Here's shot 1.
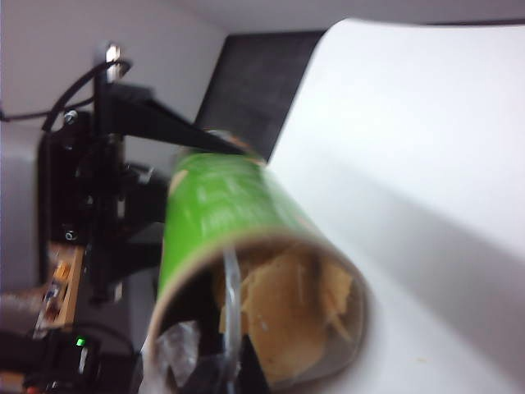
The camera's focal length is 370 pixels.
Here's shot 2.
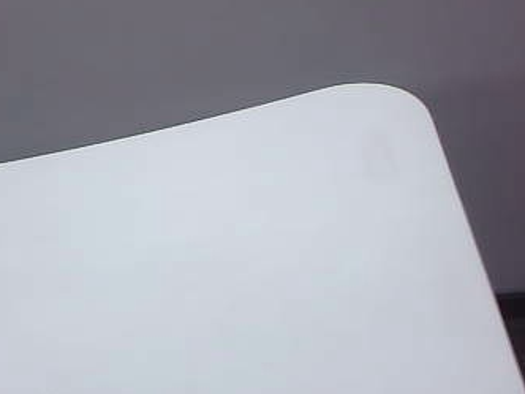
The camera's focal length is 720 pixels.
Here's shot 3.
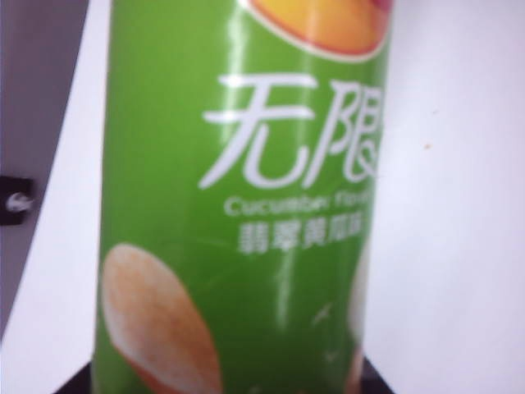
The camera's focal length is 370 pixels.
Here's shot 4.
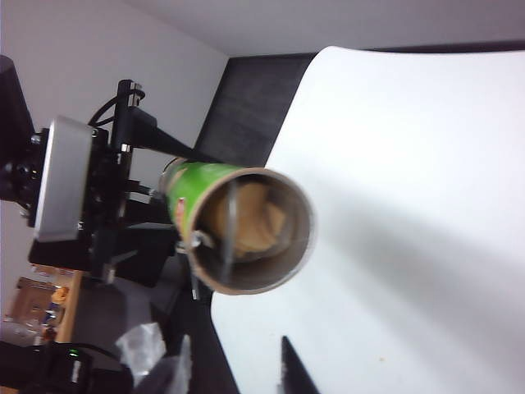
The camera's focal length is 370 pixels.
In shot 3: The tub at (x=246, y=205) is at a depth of 5.4 centimeters.
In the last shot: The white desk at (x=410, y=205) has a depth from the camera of 33.5 centimeters.
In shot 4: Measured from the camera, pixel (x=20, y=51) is 224.7 centimeters away.
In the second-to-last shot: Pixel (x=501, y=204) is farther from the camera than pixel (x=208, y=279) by 17.0 centimeters.
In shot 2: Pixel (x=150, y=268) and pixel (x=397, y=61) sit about 50.1 centimeters from each other.
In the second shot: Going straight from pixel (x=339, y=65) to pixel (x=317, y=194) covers 42.3 centimeters.
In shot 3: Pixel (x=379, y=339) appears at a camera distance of 23.4 centimeters.
